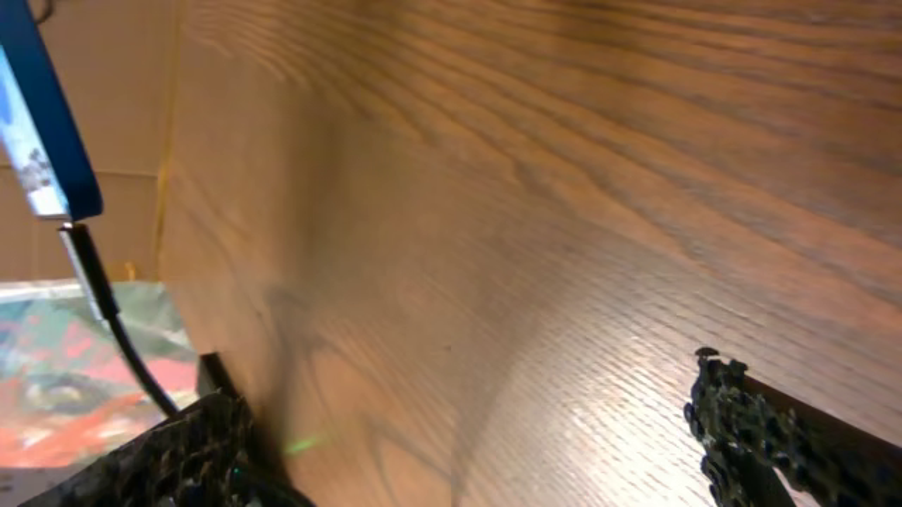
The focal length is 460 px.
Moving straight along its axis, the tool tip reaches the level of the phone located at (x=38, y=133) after 3 cm.
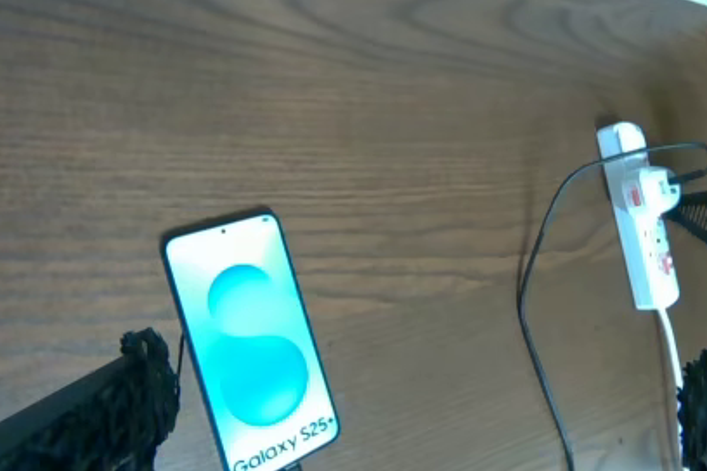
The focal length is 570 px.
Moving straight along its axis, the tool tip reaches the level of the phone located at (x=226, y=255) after 23 cm.
